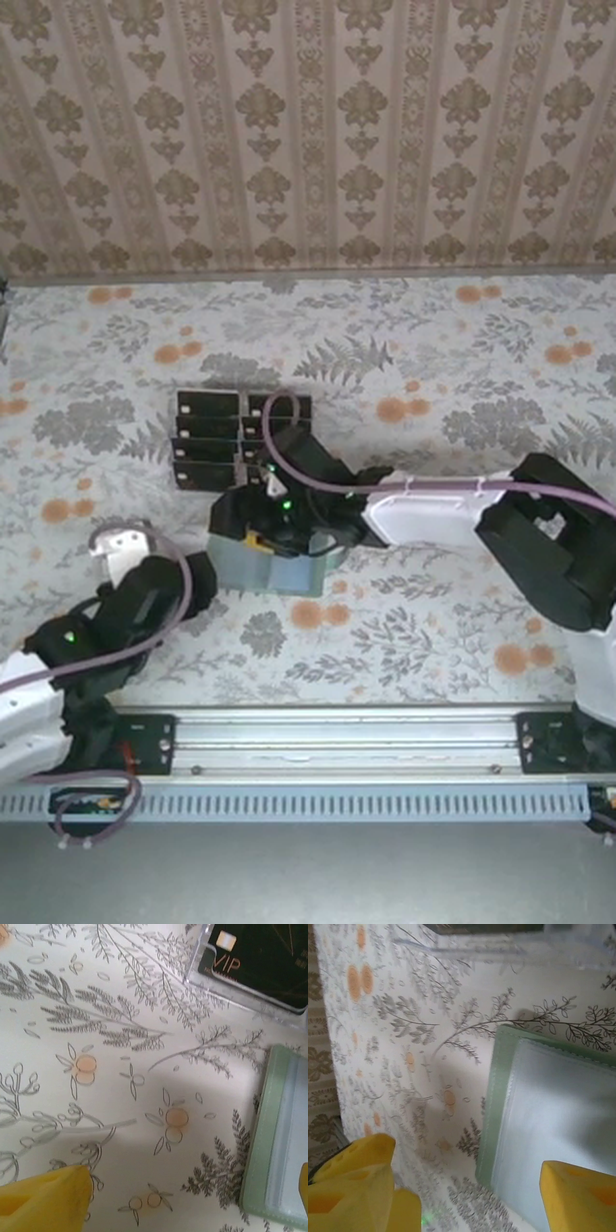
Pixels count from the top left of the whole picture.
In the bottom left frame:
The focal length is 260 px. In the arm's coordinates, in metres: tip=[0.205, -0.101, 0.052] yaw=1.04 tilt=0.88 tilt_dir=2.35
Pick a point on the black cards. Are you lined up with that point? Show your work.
Black cards: at (274, 957)
Spot straight below the gripper: (170, 1178)
Offset right in the picture ≈ 0.058 m
Offset up in the picture ≈ 0.134 m
Picture right, in the arm's axes = (cos(yaw), sin(yaw)) = (cos(1.04), sin(1.04)) = (0.506, 0.862)
Picture up, in the arm's axes = (-sin(yaw), cos(yaw)) = (-0.862, 0.506)
Move = offset right × picture right + offset up × picture up = 0.058 × (0.506, 0.862) + 0.134 × (-0.862, 0.506) = (-0.086, 0.118) m
Goal = tip + move = (0.205, -0.101) + (-0.086, 0.118) = (0.119, 0.017) m
Length of the move = √((-0.086)² + 0.118²) = 0.146 m
Lined up (within 0.02 m)? 0.146 ≥ 0.02, so no
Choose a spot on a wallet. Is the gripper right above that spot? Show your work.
Wallet: at (307, 1140)
Spot straight below the gripper: (170, 1178)
Offset right in the picture ≈ 0.086 m
Offset up in the picture ≈ 0.021 m
Picture right, in the arm's axes = (cos(yaw), sin(yaw)) = (cos(1.04), sin(1.04)) = (0.506, 0.862)
Picture up, in the arm's axes = (-sin(yaw), cos(yaw)) = (-0.862, 0.506)
Move = offset right × picture right + offset up × picture up = 0.086 × (0.506, 0.862) + 0.021 × (-0.862, 0.506) = (0.025, 0.085) m
Goal = tip + move = (0.205, -0.101) + (0.025, 0.085) = (0.230, -0.016) m
Length of the move = √(0.025² + 0.085²) = 0.089 m
Lined up (within 0.02 m)? 0.089 ≥ 0.02, so no
